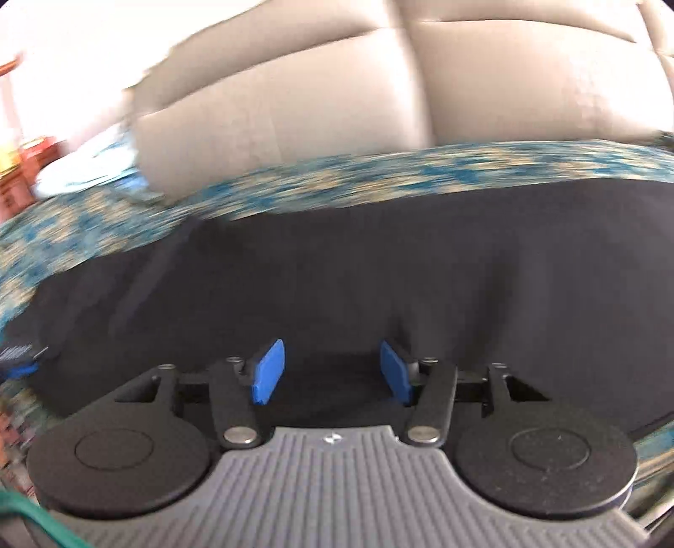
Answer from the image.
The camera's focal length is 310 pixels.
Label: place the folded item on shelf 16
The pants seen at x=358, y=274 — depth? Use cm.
19.1 cm.
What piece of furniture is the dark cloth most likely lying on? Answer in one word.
Bed
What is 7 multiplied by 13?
It is 91
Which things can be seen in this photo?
A dark piece of fabric, a patterned blue cover, a padded beige backrest and a gripper with blue tips.
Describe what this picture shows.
A gripper with blue-tipped fingers faces a dark cloth item spread out on a patterned cover in front of a padded beige headboard.
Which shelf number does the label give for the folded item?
Shelf 16
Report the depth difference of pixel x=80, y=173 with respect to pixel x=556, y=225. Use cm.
36.5 cm.
